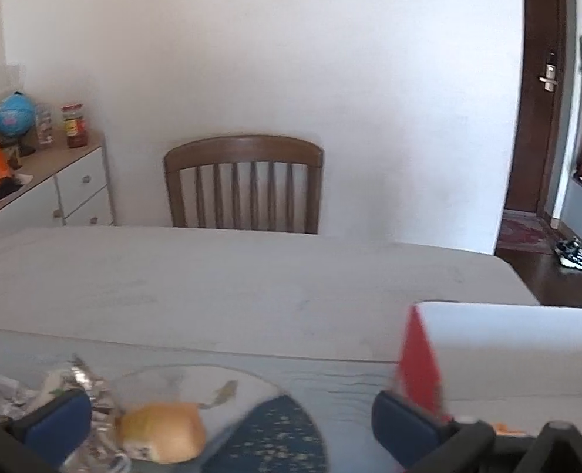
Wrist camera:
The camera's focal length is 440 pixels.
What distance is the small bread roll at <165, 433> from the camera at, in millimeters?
roughly 289 mm

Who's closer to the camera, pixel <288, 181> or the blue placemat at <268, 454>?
the blue placemat at <268, 454>

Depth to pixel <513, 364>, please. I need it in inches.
roughly 14.2 in

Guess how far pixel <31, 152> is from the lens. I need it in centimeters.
roughly 123.3 cm

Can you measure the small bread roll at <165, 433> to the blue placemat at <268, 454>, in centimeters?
roughly 9.1 cm

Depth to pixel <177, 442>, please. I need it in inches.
roughly 11.3 in

